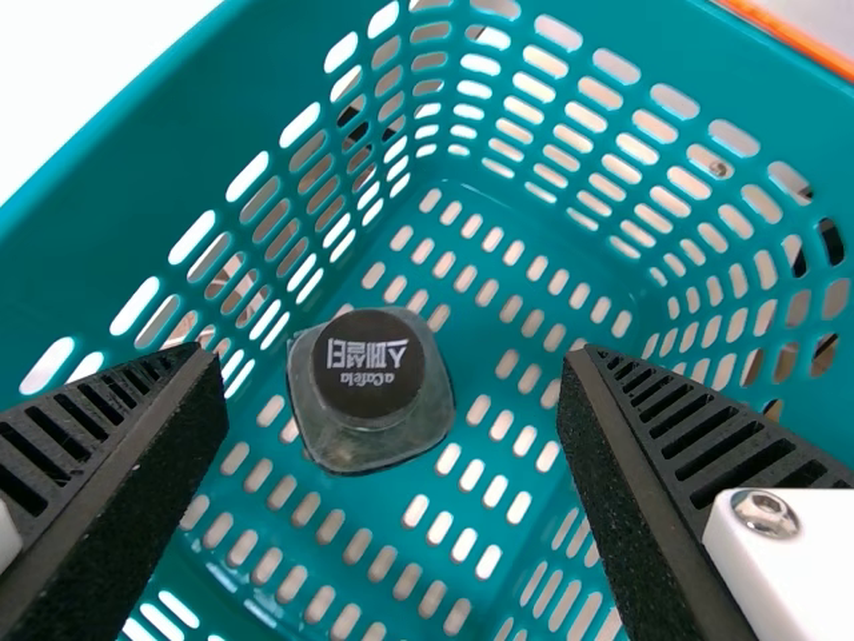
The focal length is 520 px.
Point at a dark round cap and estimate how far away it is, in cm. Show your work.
Location: (368, 354)
Edge pixels: (312, 364), (423, 364)
Apparent size = 423 − 312 = 111 px
True size ≈ 3.7 cm
Distance = focal length × true size / apparent size = 520 × 3.7 / 111 = 17.3 cm
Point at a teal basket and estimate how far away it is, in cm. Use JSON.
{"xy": [550, 176], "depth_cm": 34.8}
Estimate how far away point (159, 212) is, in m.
0.183
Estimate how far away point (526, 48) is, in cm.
28.1
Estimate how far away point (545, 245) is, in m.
0.384
